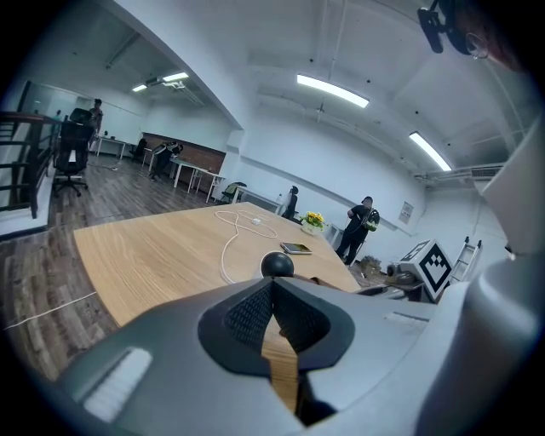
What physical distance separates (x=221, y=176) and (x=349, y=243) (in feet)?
11.269

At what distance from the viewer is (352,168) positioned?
9.057 ft

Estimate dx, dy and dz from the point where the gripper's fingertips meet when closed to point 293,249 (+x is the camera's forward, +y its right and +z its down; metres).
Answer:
(0.422, 0.086, 0.093)

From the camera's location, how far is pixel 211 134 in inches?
127.66

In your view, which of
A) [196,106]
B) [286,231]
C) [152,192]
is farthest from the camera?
[196,106]

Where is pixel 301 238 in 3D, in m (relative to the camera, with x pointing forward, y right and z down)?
(0.796, 0.194, 0.143)

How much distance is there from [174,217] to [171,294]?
0.315 meters

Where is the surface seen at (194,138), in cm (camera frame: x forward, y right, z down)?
(334.1, -240.8, -243.1)

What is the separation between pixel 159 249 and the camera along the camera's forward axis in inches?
9.25

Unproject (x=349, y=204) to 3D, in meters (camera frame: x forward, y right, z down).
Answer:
(2.940, 1.966, -0.271)

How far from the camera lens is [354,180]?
2799 mm

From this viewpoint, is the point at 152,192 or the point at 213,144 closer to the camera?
the point at 152,192

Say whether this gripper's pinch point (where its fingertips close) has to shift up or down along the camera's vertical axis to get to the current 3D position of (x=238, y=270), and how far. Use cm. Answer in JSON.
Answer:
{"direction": "down", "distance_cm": 8.3}

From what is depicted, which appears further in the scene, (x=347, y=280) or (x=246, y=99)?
(x=246, y=99)

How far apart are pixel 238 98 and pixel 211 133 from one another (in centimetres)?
155.0

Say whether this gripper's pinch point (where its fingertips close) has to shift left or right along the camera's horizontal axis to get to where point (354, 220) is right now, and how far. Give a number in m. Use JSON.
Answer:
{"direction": "right", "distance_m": 1.682}

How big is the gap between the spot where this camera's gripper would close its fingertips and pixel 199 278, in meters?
0.202

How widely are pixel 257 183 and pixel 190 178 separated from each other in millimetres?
2154

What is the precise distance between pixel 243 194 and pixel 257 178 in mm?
562

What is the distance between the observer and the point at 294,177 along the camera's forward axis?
122.84 inches

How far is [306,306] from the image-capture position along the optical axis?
0.214 ft

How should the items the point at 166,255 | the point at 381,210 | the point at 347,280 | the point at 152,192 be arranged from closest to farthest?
1. the point at 166,255
2. the point at 347,280
3. the point at 152,192
4. the point at 381,210

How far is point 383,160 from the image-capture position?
256.1 cm

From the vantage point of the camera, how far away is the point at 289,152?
117.88 inches

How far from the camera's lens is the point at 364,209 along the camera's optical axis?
87.34 inches

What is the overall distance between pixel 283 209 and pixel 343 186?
1.609 m

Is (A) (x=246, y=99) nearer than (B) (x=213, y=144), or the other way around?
(A) (x=246, y=99)
